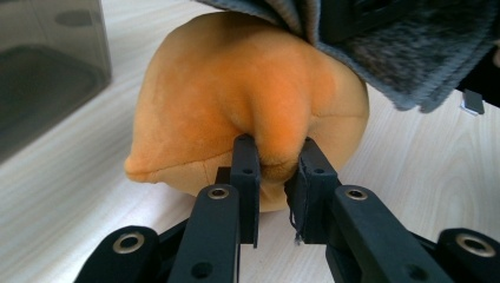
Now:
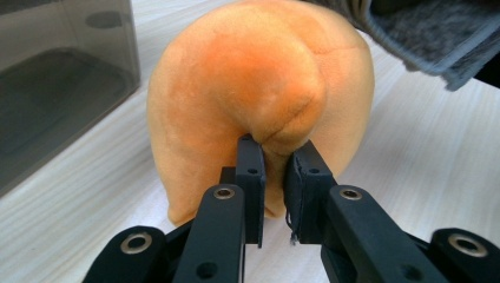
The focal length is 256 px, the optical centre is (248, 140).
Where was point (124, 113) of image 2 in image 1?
[94, 108]
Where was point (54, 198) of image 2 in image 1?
[20, 190]
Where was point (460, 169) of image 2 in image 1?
[414, 156]
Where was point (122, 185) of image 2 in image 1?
[91, 176]
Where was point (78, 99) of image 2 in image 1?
[45, 92]
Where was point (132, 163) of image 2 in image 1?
[102, 155]
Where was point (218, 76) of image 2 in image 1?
[179, 62]
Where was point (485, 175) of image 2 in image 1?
[434, 161]
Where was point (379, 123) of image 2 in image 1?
hidden
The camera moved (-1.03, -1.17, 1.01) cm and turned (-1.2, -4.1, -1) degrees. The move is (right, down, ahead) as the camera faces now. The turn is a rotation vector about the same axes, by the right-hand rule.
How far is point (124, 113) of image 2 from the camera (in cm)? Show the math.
Same point in image 1: (94, 108)
Lens distortion: small
Corrected for the turn = (94, 108) rotated by (1.2, 4.1, 1) degrees = (118, 101)
Disparity in y = 101 − 113 = -12 px
Pixels from centre = 101 − 140 = -39 px
Depth = (focal length × move down − pixels from centre × move ahead) ÷ disparity = (256 × (-1.17) − (-39) × 1.01) ÷ (-12) = (-299.52 − (-39.39)) ÷ (-12) = -260.13 ÷ (-12) = 21.7 cm
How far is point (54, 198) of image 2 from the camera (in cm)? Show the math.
Same point in image 1: (20, 190)
Lens distortion: small
Corrected for the turn = (20, 190) rotated by (1.2, 4.1, 1) degrees = (51, 178)
Disparity in y = 178 − 198 = -20 px
Pixels from centre = 178 − 140 = 38 px
Depth = (focal length × move down − pixels from centre × move ahead) ÷ disparity = (256 × (-1.17) − 38 × 1.01) ÷ (-20) = (-299.52 − 38.38) ÷ (-20) = -337.9 ÷ (-20) = 16.9 cm
